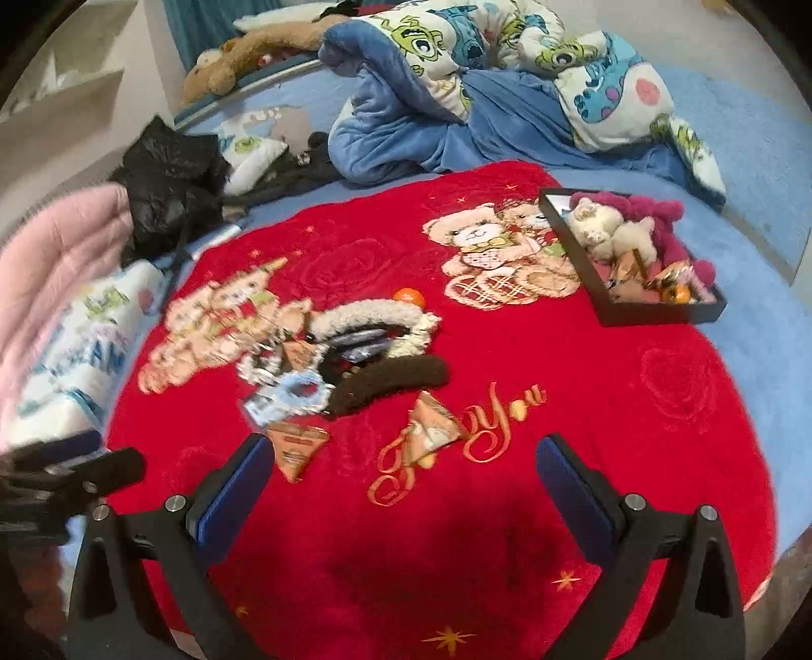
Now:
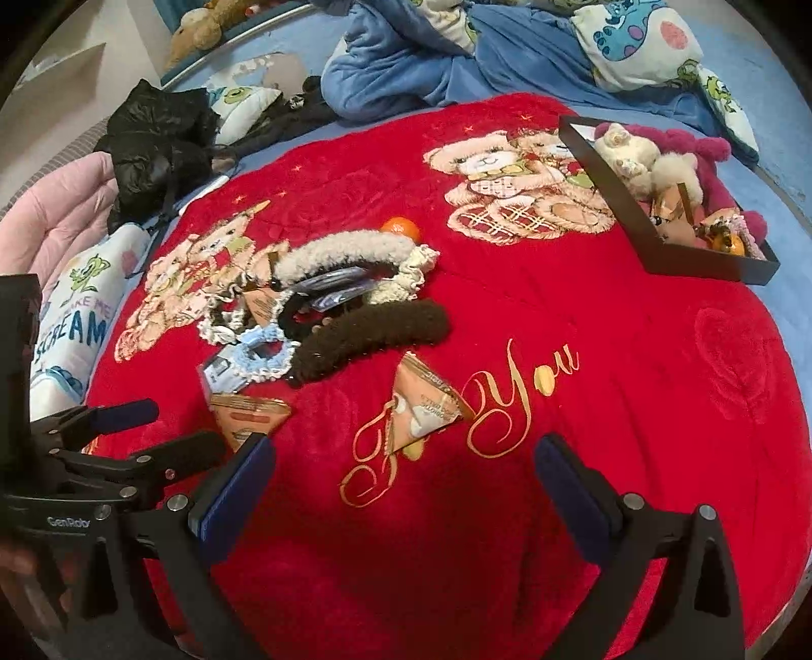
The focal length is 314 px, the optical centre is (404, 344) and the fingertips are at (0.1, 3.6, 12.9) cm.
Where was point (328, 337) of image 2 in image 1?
[358, 382]
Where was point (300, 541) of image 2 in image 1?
[337, 536]
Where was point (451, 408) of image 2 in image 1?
[454, 430]
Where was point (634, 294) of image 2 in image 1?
[591, 344]
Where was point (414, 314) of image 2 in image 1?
[423, 365]
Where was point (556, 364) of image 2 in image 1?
[527, 399]
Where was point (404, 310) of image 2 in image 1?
[416, 363]
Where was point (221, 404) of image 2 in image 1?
[276, 429]
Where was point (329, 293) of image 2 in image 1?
[355, 347]
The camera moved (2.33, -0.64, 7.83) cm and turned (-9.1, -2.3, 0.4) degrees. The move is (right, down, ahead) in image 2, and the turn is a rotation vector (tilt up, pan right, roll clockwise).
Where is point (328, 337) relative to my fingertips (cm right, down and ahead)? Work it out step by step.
Match in image 1: (358, 382)
Lens distortion: small
Corrected for the turn = (358, 382) rotated by (9.1, 2.3, -0.4) degrees = (371, 332)
Parallax in x = 371 − 328 = 43 px
Pixels from centre = 371 − 404 = -33 px
Depth = (focal length × move right − pixels from centre × move ahead) ÷ parallax = (314 × 2.33 − (-33) × 7.83) ÷ 43 = (731.62 − (-258.39)) ÷ 43 = 990.01 ÷ 43 = 23.0 cm
Right of the camera = (x − centre x) × depth ÷ focal length = (328 − 404) × 23.0 ÷ 314 = -5.6 cm
Down from the camera = (y − centre y) × depth ÷ focal length = (337 − 344) × 23.0 ÷ 314 = -0.5 cm
From the fingertips = (right, down, depth) − fingertips = (-5.6, -0.5, 23.0) − (0.1, 3.6, 12.9) = (-5.7, -4.1, 10.1) cm
Between the fingers? no
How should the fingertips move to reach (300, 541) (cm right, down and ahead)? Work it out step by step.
Match in image 1: (337, 536)
Lens distortion: large, but it has little effect on this depth
Corrected for the turn = (337, 536) rotated by (9.1, 2.3, -0.4) degrees = (356, 472)
Parallax in y = 472 − 541 = -69 px
Pixels from centre = 472 − 344 = 128 px
Depth = (focal length × move down − pixels from centre × move ahead) ÷ parallax = (314 × (-0.64) − 128 × 7.83) ÷ (-69) = (-200.96 − 1002.24) ÷ (-69) = -1203.2 ÷ (-69) = 17.4 cm
Right of the camera ≈ -7.1 cm
Down from the camera ≈ 13.5 cm
From the fingertips = (right, down, depth) − fingertips = (-7.1, 13.5, 17.4) − (0.1, 3.6, 12.9) = (-7.2, 9.9, 4.5) cm
Between the fingers? no
